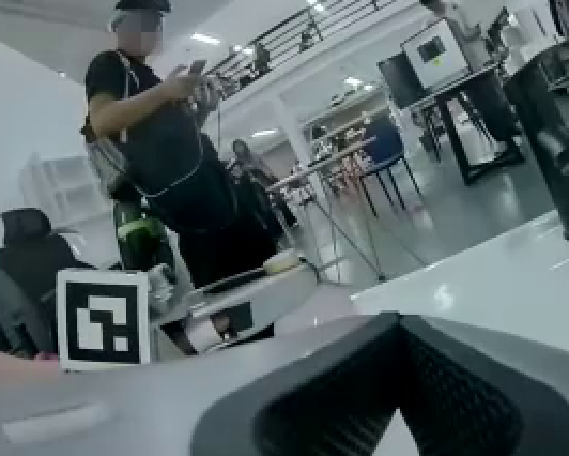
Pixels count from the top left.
Tell me the distance from the viewpoint to the black faucet at pixel (x=565, y=185).
(A) 0.21 m (B) 0.39 m
(A) 0.21 m
Report the depth value at the spot at (x=448, y=82).
(A) 1.88 m (B) 0.67 m (C) 1.33 m (D) 0.94 m
(A) 1.88 m
Tell me the distance between the camera and the spot at (x=279, y=148).
(A) 6.64 m (B) 14.13 m
(A) 6.64 m
The spot at (x=373, y=240) — depth?
(A) 2.19 m (B) 4.07 m
(A) 2.19 m
Give the depth of the spot at (x=249, y=52) relative to the camera.
(A) 9.25 m (B) 6.44 m
(B) 6.44 m
what is distance of the spot at (x=503, y=127) to the camera
(A) 6.25 m (B) 2.17 m (C) 3.68 m (D) 10.62 m
(B) 2.17 m
Would you say the spot at (x=499, y=208) or the spot at (x=379, y=225) is farther from the camera?
(A) the spot at (x=379, y=225) (B) the spot at (x=499, y=208)
(A) the spot at (x=379, y=225)
Measure the black faucet at pixel (x=565, y=185) to the spot at (x=448, y=82), straight line.
(A) 9.65 m (B) 20.62 m (C) 4.52 m (D) 2.12 m
(D) 2.12 m
